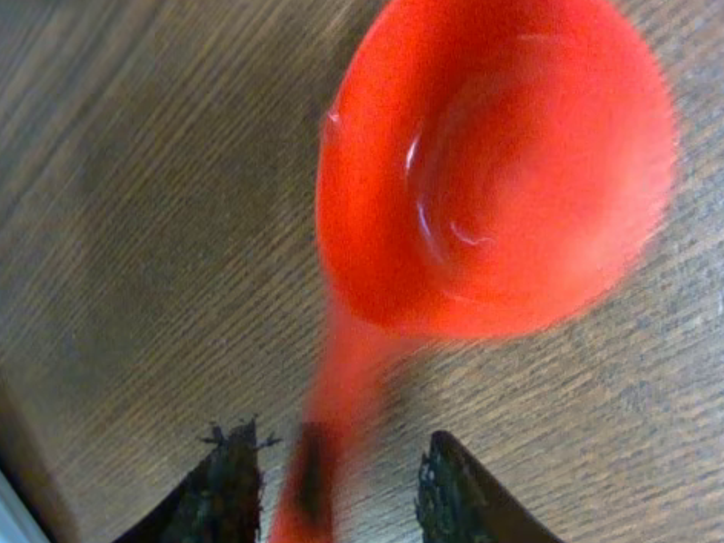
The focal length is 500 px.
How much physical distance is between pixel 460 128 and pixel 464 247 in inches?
0.95

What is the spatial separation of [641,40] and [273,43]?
7.7 centimetres

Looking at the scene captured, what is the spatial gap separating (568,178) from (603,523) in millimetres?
75

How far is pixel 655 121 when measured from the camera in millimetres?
91

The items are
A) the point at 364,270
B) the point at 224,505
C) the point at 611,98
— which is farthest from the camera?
the point at 364,270

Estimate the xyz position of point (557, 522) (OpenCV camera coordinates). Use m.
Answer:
(0.044, 0.056, 0.112)

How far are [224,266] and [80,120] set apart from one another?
0.064 meters

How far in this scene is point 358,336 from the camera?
0.402ft

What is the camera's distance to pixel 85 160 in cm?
14.6

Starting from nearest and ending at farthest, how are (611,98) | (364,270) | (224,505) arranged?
(224,505)
(611,98)
(364,270)

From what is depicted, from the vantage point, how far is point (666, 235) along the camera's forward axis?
0.312 ft

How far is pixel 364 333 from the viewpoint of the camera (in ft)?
0.400

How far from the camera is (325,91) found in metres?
0.115

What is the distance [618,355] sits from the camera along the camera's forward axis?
10.2cm

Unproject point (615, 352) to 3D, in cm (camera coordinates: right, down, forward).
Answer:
(5.1, 1.6, 10.2)

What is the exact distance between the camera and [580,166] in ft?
0.309

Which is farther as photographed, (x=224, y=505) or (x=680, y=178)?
(x=680, y=178)

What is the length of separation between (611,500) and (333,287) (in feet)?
0.252

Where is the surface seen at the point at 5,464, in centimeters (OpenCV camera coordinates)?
(-13.9, 7.5, 18.8)

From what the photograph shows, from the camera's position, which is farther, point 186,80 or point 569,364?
point 186,80

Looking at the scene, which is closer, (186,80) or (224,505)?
(224,505)

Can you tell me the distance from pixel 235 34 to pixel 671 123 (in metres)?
0.097

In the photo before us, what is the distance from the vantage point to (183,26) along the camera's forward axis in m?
0.126
